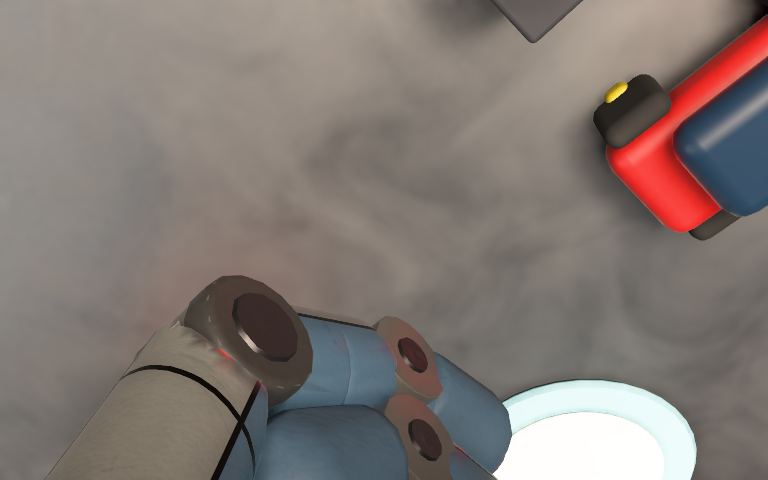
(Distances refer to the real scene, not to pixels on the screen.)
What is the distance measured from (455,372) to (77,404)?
0.311 meters

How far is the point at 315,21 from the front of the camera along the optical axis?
0.840 ft

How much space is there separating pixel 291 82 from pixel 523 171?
97mm

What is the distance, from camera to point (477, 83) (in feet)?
0.875

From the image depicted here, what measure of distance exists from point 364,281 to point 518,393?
0.098 meters

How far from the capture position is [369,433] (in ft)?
0.262

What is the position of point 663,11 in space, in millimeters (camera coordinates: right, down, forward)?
(98, -80, 251)

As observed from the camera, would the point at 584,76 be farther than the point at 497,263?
No

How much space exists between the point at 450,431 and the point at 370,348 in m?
0.019

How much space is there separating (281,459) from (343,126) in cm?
21.6

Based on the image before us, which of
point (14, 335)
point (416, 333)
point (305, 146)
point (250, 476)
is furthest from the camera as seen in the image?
point (14, 335)

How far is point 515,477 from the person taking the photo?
14.55 inches

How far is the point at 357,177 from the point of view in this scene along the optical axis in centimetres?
28.9

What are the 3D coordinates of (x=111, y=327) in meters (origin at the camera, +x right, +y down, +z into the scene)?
(-0.127, 0.041, 0.333)

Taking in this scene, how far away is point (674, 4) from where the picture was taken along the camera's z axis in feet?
0.820

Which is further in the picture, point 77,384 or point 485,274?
point 77,384

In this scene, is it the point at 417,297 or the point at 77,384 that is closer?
the point at 417,297

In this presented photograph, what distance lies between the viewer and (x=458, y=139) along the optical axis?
0.915 ft

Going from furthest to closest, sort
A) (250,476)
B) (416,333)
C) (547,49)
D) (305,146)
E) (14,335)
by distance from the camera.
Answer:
1. (14,335)
2. (305,146)
3. (547,49)
4. (416,333)
5. (250,476)

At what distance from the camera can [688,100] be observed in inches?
9.56

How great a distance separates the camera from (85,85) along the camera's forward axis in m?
0.271

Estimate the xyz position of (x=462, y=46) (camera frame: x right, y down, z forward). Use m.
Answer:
(0.028, -0.070, 0.259)

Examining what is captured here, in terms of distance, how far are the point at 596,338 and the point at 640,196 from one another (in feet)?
0.299
